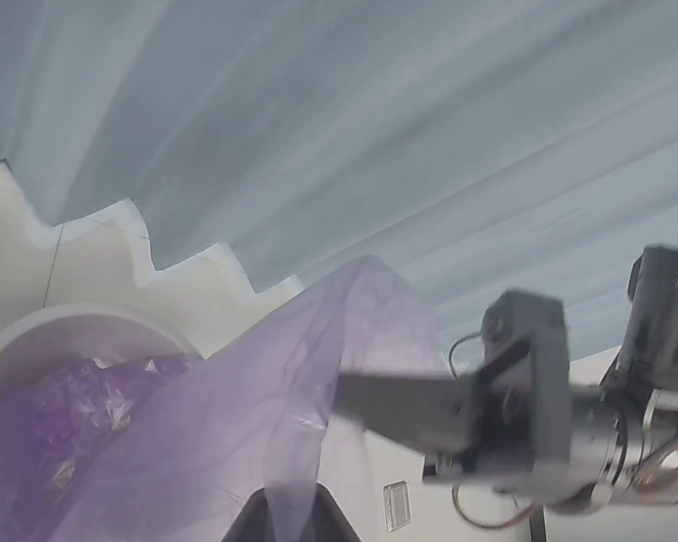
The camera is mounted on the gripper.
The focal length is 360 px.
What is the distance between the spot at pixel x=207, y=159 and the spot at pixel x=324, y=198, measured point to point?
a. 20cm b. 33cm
a

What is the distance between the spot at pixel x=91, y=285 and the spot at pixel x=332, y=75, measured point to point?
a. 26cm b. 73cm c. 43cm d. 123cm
c

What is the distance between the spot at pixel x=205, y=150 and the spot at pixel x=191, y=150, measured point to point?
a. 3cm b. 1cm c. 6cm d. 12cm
a

